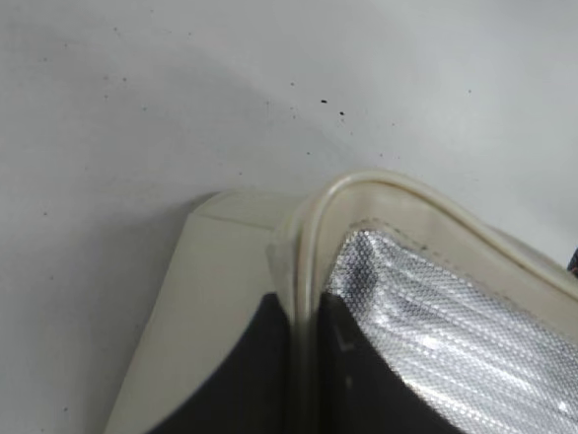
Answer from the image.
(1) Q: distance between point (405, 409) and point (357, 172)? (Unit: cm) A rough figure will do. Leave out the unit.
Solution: 19
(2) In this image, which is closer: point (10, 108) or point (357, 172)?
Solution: point (10, 108)
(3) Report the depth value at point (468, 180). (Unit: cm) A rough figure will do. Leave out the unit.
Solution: 29
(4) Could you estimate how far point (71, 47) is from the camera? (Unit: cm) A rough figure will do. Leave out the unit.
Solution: 21
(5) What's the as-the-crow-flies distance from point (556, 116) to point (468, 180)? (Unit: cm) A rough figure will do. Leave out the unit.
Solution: 8
